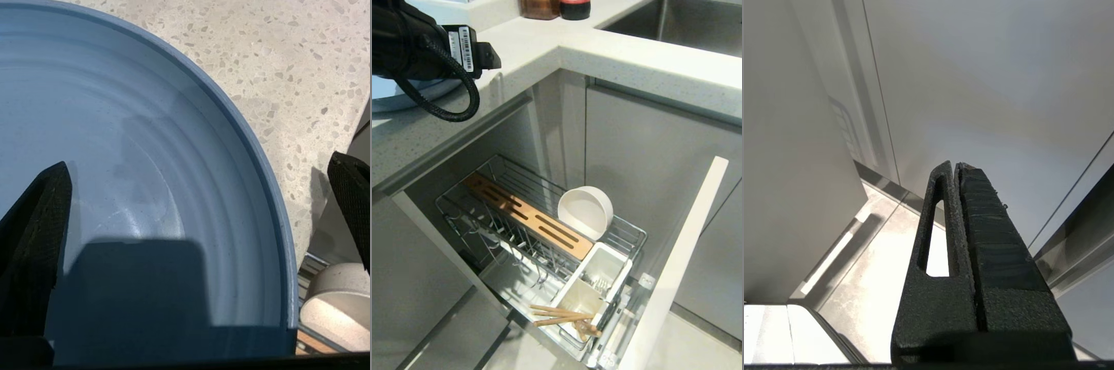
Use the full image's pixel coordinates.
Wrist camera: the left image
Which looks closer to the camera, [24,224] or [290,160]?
[24,224]

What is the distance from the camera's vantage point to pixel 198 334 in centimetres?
12.0

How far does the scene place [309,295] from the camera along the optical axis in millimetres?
357

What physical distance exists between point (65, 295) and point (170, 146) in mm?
72

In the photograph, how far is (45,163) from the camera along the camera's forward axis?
0.462 ft

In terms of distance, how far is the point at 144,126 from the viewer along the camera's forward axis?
14.4 cm

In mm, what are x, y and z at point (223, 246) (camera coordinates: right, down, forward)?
(14, 23, 125)

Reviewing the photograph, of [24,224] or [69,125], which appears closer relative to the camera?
[24,224]

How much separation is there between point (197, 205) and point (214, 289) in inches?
1.28

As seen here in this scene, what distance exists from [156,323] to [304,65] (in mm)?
135

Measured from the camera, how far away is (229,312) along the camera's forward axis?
0.118 metres

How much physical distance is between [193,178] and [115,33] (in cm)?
6.9

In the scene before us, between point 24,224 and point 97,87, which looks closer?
point 24,224

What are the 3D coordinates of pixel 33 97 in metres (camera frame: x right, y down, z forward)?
(-0.068, -0.039, 0.148)

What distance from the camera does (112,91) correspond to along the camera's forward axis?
147 millimetres

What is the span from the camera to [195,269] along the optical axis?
12.7 centimetres

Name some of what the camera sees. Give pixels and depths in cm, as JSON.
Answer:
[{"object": "light-blue plate", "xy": [3, 128], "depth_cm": 14.4}, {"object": "countertop", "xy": [300, 61], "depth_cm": 16.3}]

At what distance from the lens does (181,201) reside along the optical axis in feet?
0.442
